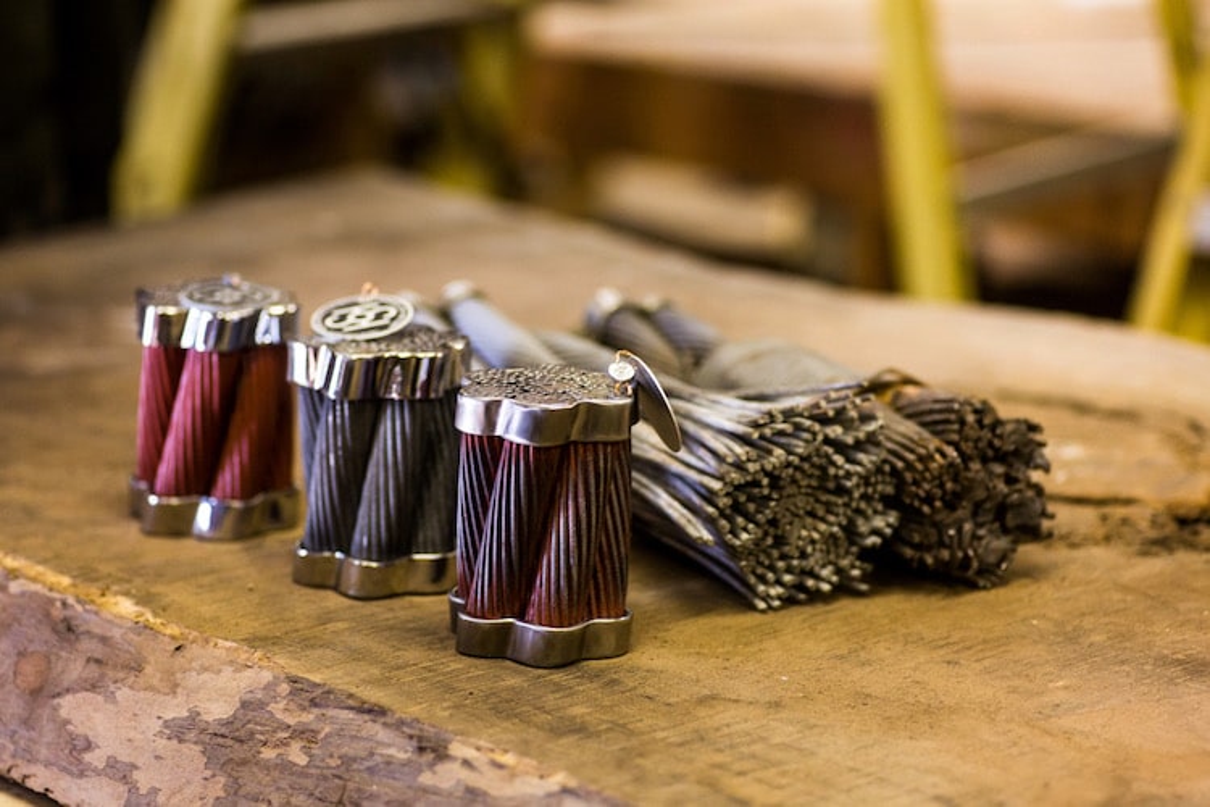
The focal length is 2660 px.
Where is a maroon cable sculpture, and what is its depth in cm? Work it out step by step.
Position in the image: (547, 510)
Endpoints: (531, 665), (563, 368)
Size in pixels = sqrt((563 - 531)^2 + (665 - 368)^2) = 299 px
Physical size: about 11.3 cm
Distance = focal length * physical size / size in pixels = 2660 * 11.3 / 299 = 100.5 cm
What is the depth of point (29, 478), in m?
1.235
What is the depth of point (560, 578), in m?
1.009
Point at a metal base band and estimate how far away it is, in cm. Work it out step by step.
Position in the image: (538, 638)
Endpoints: (450, 630), (630, 644)
Size in pixels = sqrt((630 - 450)^2 + (644 - 630)^2) = 181 px
Physical size: about 6.9 cm
Distance = focal length * physical size / size in pixels = 2660 * 6.9 / 181 = 101.4 cm
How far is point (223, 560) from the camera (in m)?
1.129
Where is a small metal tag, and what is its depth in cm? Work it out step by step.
Position in the image: (647, 397)
Endpoints: (618, 351), (680, 449)
Size in pixels = sqrt((680 - 618)^2 + (449 - 351)^2) = 116 px
Physical size: about 4.4 cm
Distance = focal length * physical size / size in pixels = 2660 * 4.4 / 116 = 100.9 cm
